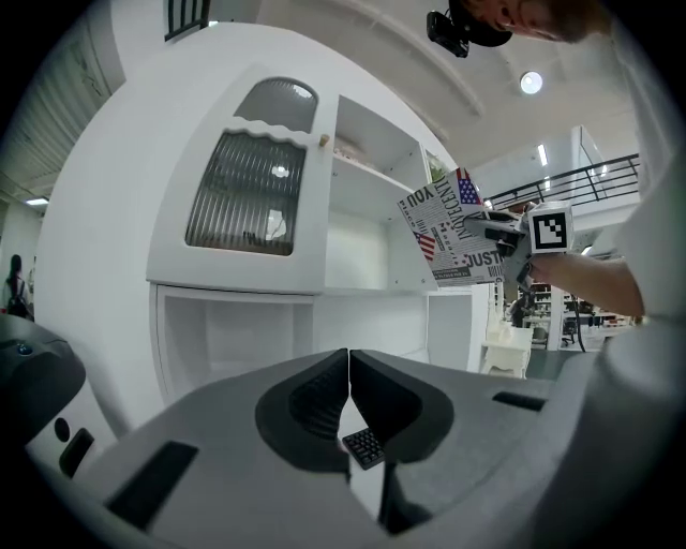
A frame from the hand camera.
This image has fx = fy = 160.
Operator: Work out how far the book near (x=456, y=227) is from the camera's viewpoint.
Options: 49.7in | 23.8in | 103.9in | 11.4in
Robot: 11.4in
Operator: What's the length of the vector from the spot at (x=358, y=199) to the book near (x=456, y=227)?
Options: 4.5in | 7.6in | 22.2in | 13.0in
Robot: 13.0in
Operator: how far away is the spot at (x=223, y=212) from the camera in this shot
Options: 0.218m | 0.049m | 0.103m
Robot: 0.218m
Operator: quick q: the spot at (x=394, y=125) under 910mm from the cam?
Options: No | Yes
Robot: Yes
